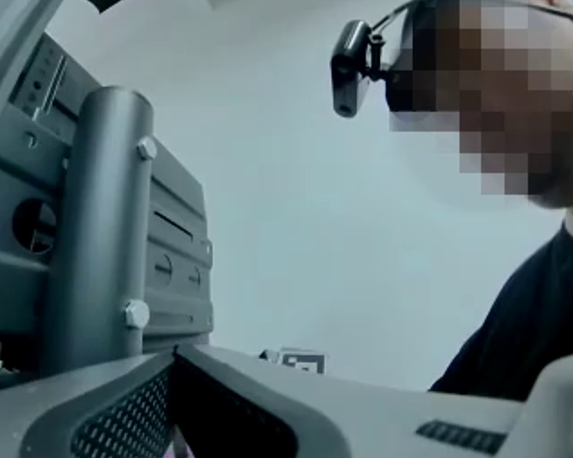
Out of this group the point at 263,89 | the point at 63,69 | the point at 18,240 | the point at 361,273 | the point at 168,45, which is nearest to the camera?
the point at 18,240

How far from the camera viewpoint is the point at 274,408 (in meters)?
0.07

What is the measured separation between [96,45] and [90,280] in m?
1.76

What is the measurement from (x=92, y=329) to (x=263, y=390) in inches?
2.87

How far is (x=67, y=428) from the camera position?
1.65 inches

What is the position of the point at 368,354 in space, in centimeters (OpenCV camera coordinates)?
(20.6, 28.9, 65.7)

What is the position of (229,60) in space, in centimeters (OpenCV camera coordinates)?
(-17.5, -65.3, 94.8)

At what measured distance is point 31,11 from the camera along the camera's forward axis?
3.41 inches

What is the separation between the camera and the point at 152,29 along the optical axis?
1.12 meters

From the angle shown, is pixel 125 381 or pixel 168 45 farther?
pixel 168 45

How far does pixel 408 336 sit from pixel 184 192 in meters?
0.60

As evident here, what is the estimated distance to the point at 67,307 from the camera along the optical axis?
8.5 centimetres

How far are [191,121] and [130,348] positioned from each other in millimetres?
958

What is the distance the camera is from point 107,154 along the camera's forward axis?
11.2 cm

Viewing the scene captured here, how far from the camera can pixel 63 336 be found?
8.2cm

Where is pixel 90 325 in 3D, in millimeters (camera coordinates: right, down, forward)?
(-76, 42, 88)

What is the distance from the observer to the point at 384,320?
67.2cm

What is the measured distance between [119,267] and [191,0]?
1422mm

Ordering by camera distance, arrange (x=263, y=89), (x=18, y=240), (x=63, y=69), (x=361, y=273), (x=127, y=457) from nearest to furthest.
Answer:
(x=127, y=457) < (x=18, y=240) < (x=63, y=69) < (x=361, y=273) < (x=263, y=89)

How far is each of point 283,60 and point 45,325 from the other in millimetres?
1040

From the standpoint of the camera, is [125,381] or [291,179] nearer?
[125,381]

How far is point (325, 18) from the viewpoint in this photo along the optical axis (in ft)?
2.98

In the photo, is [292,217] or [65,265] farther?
[292,217]
